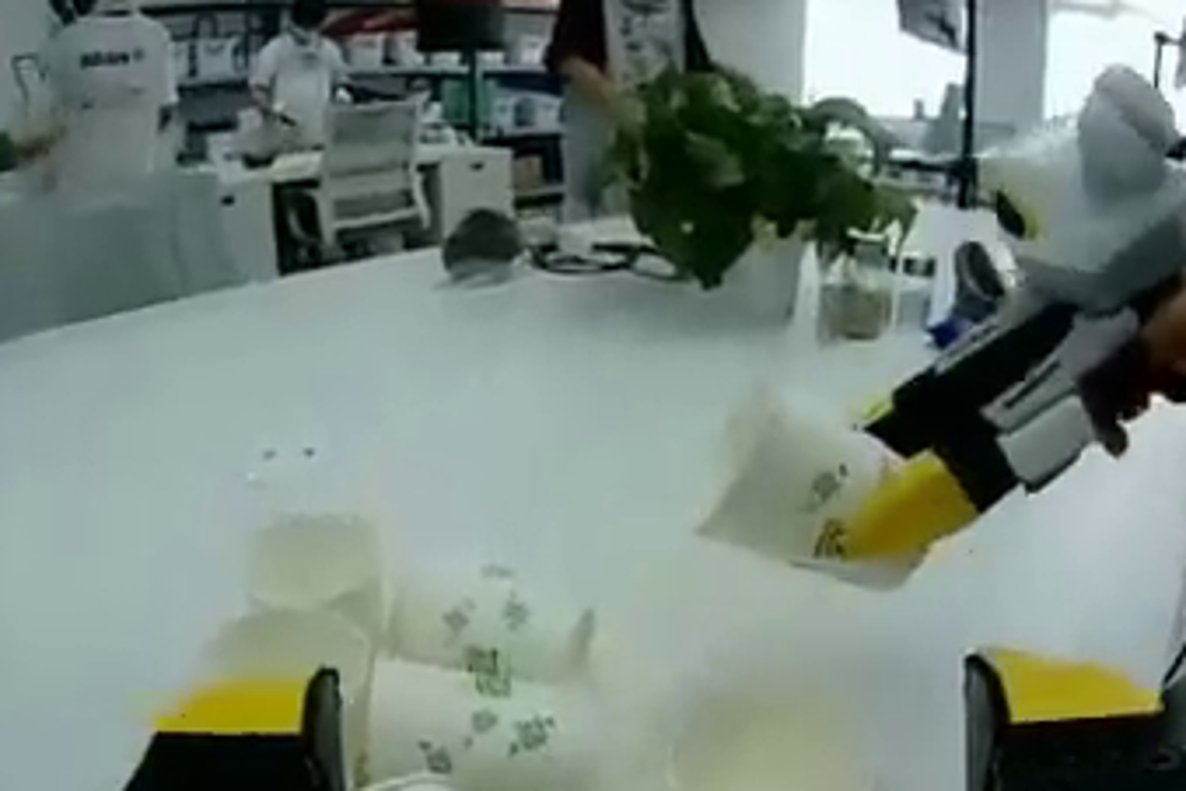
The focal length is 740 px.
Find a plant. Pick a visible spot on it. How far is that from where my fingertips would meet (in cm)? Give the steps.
Where the fingertips would meet: pixel (635, 610), depth ≈ 12.4 cm
Plant: pixel (722, 159), depth ≈ 80.2 cm
Forward = object depth - fingertip depth = 80.2 - 12.4 = 67.8 cm
Right of the fingertips ≈ 8.2 cm
Down from the fingertips ≈ -23.3 cm
Distance = sqrt(forward^2 + right^2 + down^2) = sqrt(67.8^2 + 8.2^2 + (-23.3)^2) = 72.2 cm
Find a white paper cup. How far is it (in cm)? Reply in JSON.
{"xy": [767, 778], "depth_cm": 20.1}
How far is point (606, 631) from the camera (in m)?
0.39
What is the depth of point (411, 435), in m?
0.60
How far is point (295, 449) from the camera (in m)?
0.56
